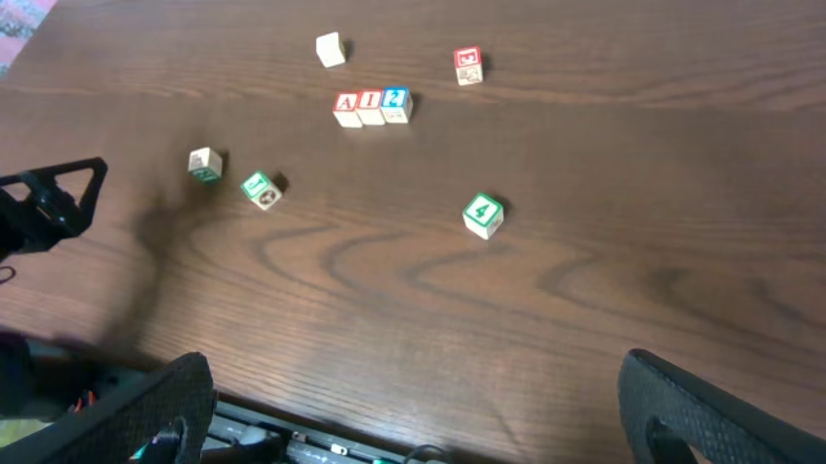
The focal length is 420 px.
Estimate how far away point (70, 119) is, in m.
0.691
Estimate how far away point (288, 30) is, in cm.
64.3
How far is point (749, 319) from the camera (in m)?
0.348
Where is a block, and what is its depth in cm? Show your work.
Location: (483, 214)
Opposite edges: (473, 230), (495, 200)
Apparent size = √((495 − 473)² + (230 − 200)²) = 37 px
Physical size ≈ 3.7 cm
Distance from the camera = focal length × physical size / apparent size = 420 × 3.7 / 37 = 42.0 cm
